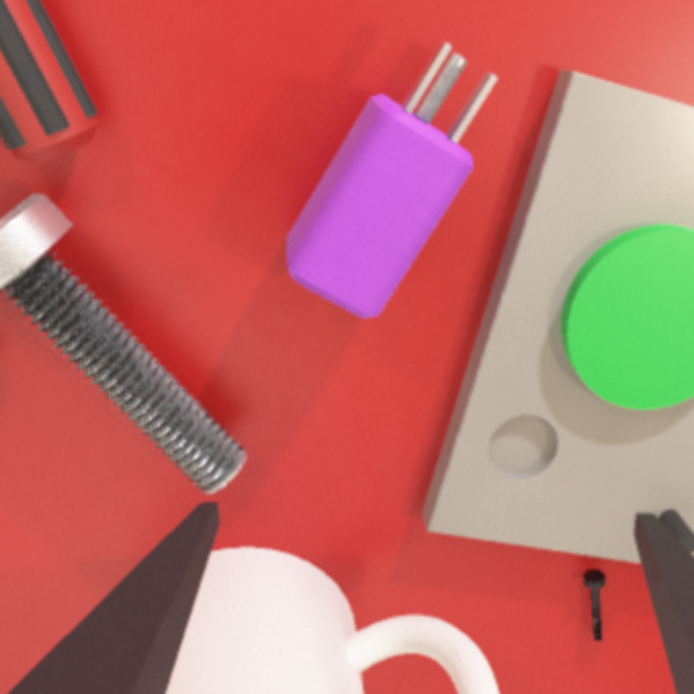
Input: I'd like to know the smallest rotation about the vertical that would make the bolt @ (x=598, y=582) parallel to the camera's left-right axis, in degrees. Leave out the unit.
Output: 81
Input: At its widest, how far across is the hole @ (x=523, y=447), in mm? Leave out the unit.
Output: 21
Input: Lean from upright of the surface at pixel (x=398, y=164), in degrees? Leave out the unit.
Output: 90
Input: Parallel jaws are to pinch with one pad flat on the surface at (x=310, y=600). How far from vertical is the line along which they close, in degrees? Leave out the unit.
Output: 90
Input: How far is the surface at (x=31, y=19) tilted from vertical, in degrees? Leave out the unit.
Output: 37
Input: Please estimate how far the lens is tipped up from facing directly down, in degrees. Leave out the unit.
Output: 23
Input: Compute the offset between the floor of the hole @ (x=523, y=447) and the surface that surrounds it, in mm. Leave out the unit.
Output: 4
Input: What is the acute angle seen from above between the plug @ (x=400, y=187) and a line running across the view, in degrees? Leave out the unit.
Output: 59
